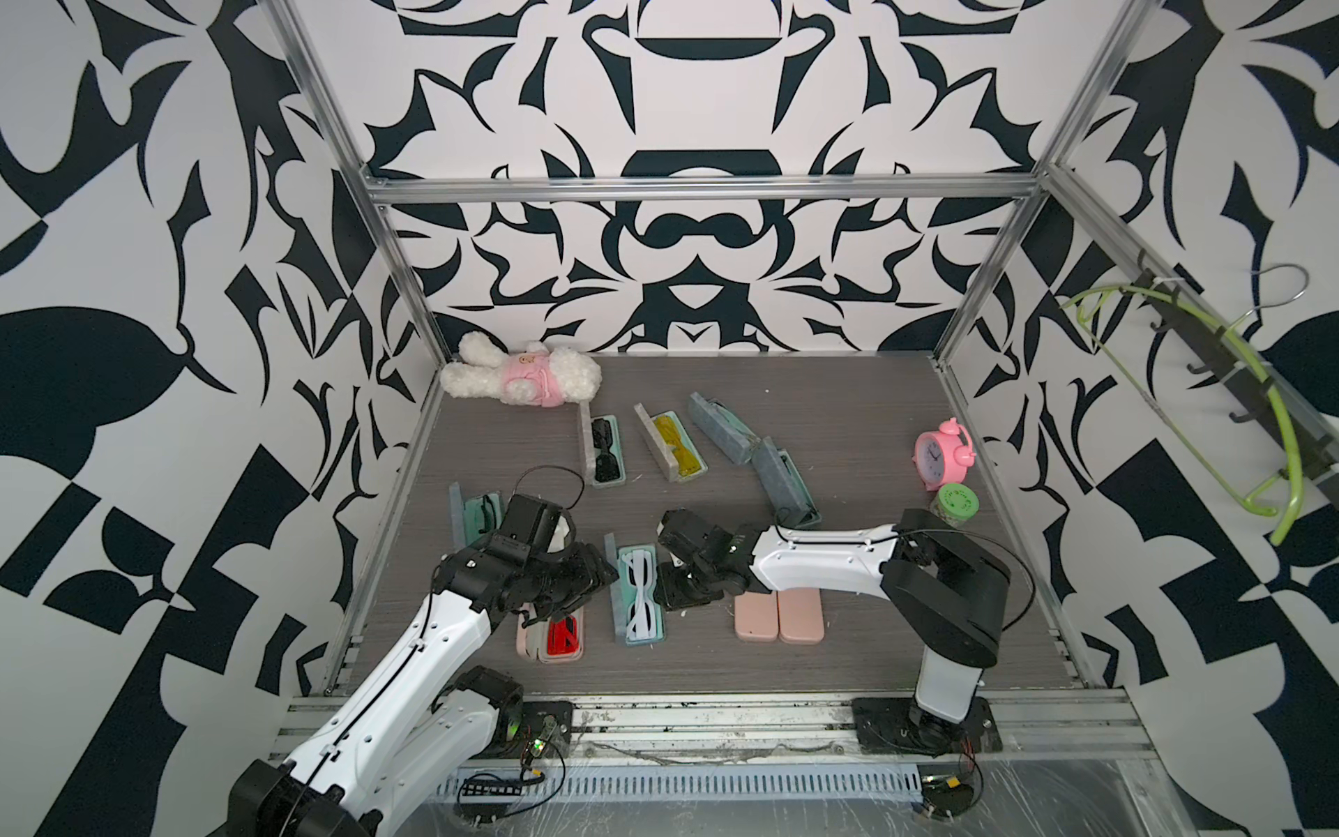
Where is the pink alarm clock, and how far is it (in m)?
(942, 457), 0.944 m
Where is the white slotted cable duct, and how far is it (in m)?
(630, 782), 0.716 m
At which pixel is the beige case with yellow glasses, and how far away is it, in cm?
(673, 447), 104.8 cm
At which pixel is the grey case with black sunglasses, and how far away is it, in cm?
(602, 459), 102.8 cm
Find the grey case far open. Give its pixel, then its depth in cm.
(740, 443), 98.1 cm
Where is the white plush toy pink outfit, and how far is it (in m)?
(549, 378), 1.069 m
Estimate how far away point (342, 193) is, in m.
0.91
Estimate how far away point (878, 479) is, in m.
1.02
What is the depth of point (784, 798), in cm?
70.5
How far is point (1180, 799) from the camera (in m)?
0.71
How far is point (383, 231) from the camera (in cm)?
99.6
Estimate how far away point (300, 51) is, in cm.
76.4
